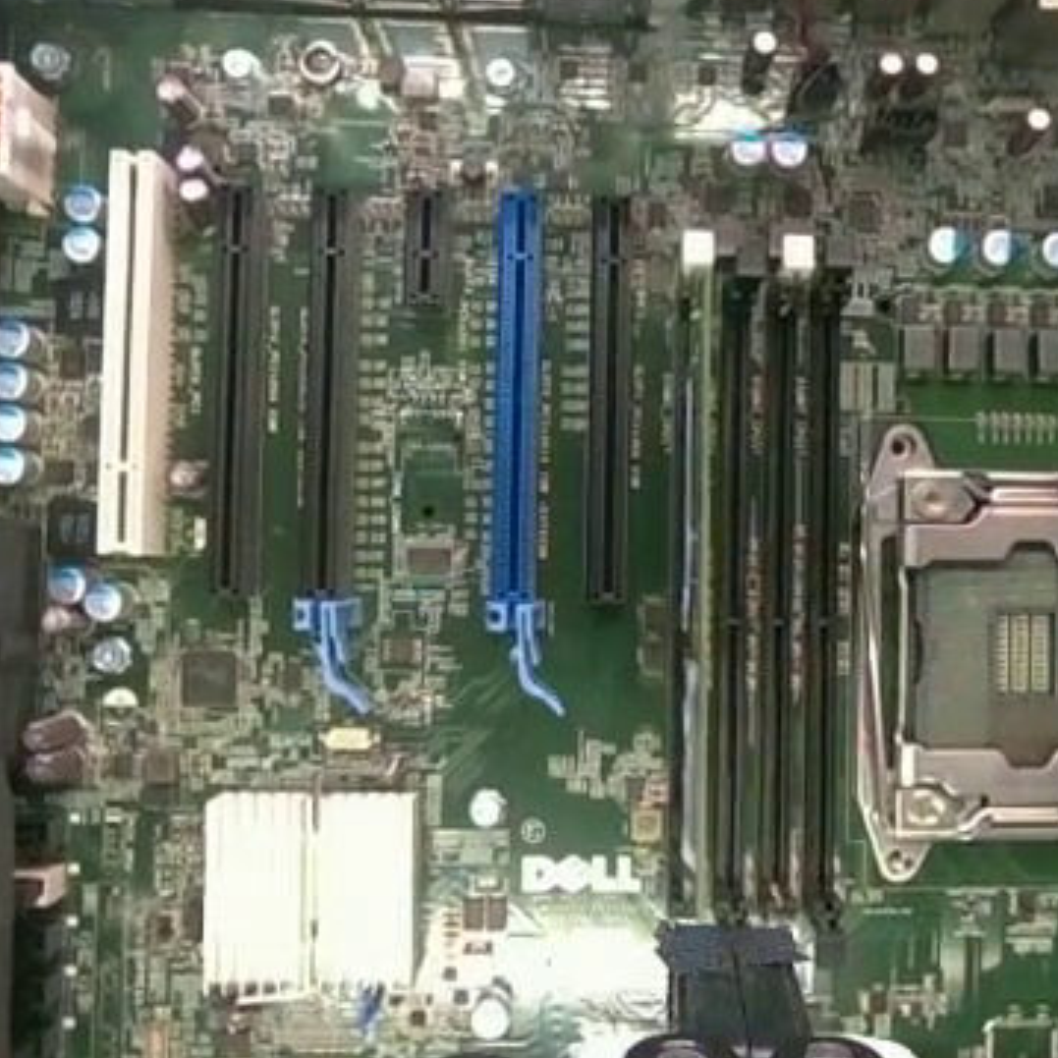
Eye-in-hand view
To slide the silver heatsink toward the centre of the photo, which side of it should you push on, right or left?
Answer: Left.
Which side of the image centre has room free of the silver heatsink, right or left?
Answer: Right.
